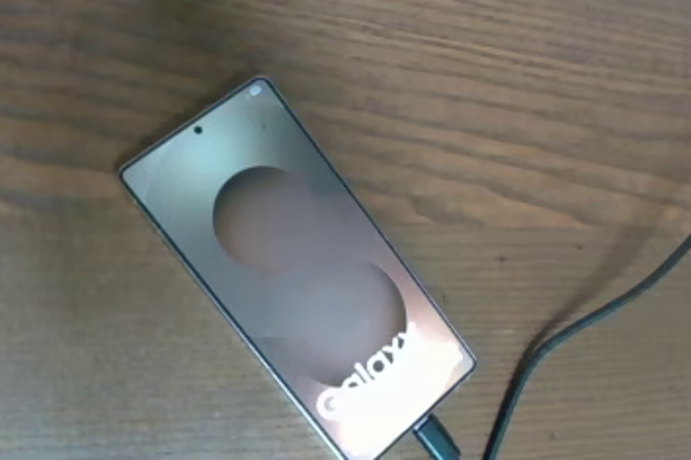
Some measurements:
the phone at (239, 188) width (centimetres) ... 8
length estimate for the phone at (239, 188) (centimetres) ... 16
